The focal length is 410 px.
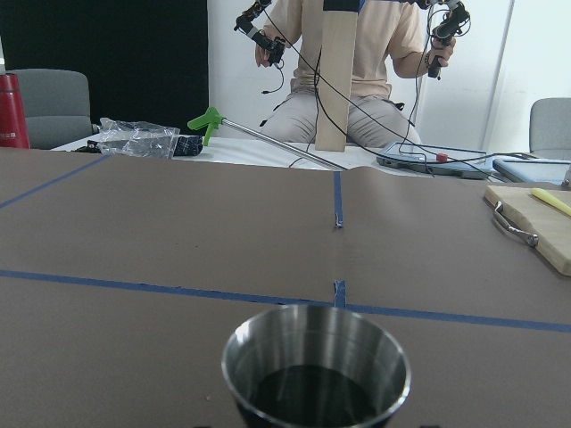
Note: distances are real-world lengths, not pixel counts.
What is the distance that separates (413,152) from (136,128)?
74.7 cm

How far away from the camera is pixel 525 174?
102.2 cm

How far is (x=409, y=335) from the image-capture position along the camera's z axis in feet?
0.994

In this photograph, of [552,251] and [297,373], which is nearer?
[297,373]

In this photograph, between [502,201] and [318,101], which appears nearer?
[502,201]

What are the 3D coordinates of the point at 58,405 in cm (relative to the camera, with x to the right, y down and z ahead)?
(-12.8, 10.6, 23.2)

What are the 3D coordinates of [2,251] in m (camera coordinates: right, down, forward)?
(-0.271, 0.033, 0.395)

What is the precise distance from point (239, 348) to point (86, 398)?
171mm

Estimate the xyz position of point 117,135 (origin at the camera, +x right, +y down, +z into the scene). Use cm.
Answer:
(-39.5, -19.1, 97.3)

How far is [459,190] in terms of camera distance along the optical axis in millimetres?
631

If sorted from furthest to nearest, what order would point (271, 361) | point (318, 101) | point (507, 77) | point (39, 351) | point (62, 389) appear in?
point (507, 77)
point (318, 101)
point (39, 351)
point (62, 389)
point (271, 361)

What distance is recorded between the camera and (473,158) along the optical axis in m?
1.108

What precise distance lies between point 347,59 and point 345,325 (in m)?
1.192

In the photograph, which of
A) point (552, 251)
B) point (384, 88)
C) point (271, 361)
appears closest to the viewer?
point (271, 361)

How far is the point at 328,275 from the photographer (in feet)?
1.238

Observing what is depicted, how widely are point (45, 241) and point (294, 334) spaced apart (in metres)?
0.381

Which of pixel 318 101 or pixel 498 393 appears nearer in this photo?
pixel 498 393

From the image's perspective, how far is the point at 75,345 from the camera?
0.913 ft

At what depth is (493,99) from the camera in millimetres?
2433

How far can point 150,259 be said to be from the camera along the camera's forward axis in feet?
1.287

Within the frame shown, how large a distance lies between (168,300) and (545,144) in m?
2.248

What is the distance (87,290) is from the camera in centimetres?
34.0

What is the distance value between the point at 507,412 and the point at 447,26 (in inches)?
46.81
